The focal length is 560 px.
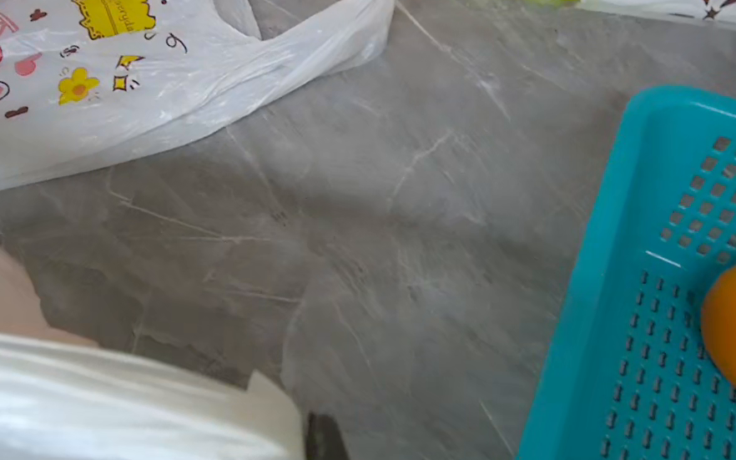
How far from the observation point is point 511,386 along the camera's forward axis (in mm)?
354

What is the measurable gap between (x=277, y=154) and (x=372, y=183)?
7.7cm

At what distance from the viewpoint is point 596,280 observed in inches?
10.63

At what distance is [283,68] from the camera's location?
1.441 feet

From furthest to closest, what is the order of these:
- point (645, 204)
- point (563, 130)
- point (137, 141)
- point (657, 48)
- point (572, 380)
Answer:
1. point (657, 48)
2. point (563, 130)
3. point (137, 141)
4. point (645, 204)
5. point (572, 380)

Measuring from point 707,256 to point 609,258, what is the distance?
0.477 feet

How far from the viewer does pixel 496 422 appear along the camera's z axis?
0.344 meters

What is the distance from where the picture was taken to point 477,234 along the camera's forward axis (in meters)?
0.402

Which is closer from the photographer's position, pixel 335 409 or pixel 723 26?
pixel 335 409

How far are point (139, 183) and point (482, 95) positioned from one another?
28.2 centimetres

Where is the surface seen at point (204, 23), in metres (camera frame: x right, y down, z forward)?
(-0.146, -0.171, 0.467)

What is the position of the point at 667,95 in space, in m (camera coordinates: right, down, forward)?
(0.165, -0.072, 0.327)

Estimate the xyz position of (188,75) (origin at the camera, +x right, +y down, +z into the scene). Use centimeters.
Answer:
(-15.0, -12.0, 44.0)

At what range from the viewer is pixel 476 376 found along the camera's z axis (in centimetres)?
35.6

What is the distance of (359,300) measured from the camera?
0.374 m

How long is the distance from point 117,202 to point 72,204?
0.112ft

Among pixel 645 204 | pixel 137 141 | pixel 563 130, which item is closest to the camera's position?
pixel 645 204

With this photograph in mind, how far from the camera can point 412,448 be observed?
0.335 metres

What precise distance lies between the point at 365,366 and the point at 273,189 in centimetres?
13.6

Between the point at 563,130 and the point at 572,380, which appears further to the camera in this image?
the point at 563,130

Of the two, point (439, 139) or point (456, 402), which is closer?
point (456, 402)

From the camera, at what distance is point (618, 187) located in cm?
29.7

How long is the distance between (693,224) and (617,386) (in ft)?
0.344
